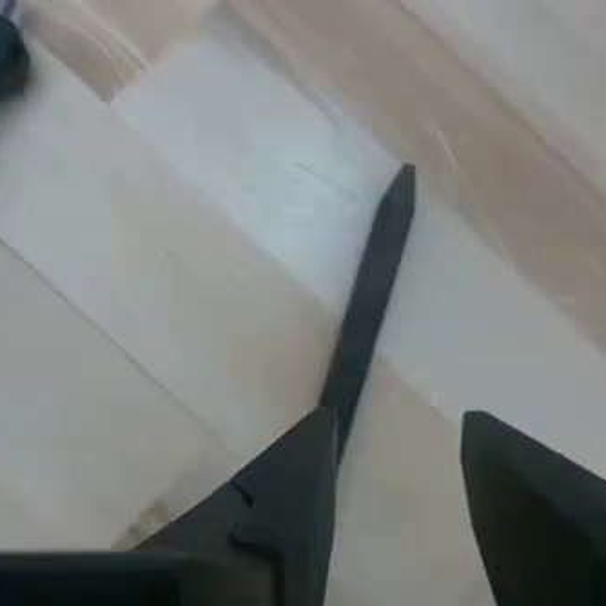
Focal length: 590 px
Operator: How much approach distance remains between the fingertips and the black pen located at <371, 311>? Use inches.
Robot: 2.1 inches.
